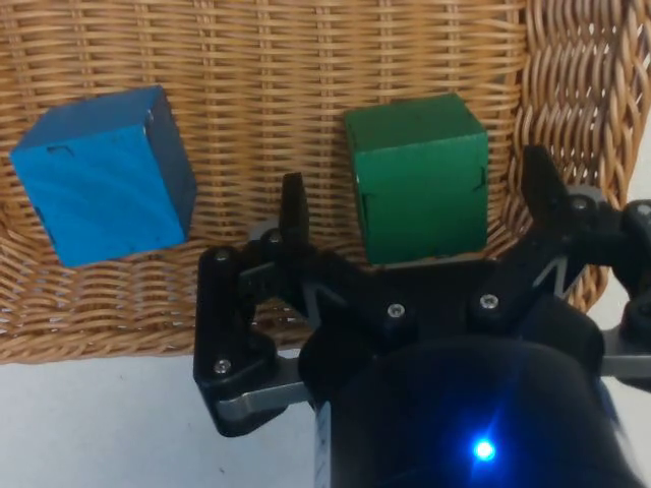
Tell me how far into the scene the spot at pixel (374, 421) sits, measured from the camera. Give it in millimetres. 113 mm
Tell me how far into the scene the basket floor located at (265, 80) sits, measured from the camera. Give it in millimetres. 265 mm
Tell me how far into the scene the blue block located at (101, 173) sits, measured from the camera. Give it in millimetres. 223 mm
Tell me how far into the scene the green block located at (417, 173) sits, measured from the camera. Give it in millimetres. 237 mm
Tell me how far into the scene the spot at pixel (189, 446) sits, measured from the camera. Give it in millimetres. 391 mm
Tell me how far into the scene the spot at pixel (364, 258) sits, measured from the camera. Give it in millimetres. 297 mm
How far does the camera sit from the spot at pixel (565, 393)? Give it in millimetres. 112 mm
